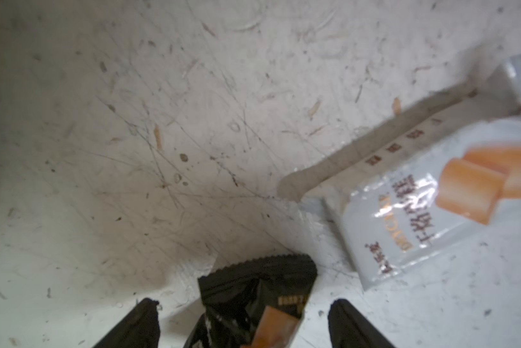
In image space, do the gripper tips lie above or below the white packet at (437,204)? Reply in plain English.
In the frame, the gripper tips are below the white packet at (437,204).
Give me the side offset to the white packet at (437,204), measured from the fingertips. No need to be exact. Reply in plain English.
Should be 7 cm right.
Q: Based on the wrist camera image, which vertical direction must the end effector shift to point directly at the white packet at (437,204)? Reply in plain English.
Up from the camera's view.
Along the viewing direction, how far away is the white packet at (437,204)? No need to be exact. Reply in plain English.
8 cm.
